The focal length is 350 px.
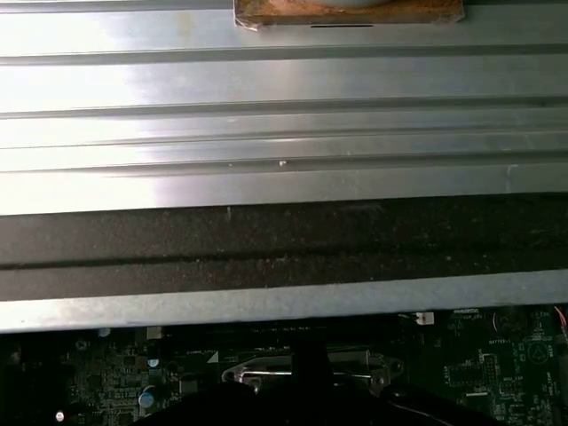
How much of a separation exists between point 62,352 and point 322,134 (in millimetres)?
205

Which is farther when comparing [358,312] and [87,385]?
[87,385]

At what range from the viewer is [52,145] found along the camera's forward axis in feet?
0.759

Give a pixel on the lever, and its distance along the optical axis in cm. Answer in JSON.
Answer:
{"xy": [266, 374], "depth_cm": 19.4}

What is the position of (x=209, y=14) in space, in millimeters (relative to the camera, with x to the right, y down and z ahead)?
(-52, -142, 243)

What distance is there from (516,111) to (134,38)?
271 mm

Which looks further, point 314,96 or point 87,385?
point 314,96

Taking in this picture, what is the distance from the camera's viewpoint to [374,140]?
0.239m

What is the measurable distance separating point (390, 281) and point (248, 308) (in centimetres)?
2.3

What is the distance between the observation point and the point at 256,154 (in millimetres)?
236

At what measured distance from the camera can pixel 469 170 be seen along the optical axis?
0.238m

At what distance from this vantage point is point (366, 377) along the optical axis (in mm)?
195

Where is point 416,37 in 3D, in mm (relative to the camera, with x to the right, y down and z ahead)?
(94, -128, 247)

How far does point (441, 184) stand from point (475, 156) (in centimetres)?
3.2

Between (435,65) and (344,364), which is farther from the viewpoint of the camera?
(435,65)

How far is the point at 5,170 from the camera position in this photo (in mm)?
229

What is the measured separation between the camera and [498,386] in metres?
0.200

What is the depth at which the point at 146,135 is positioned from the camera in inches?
9.22
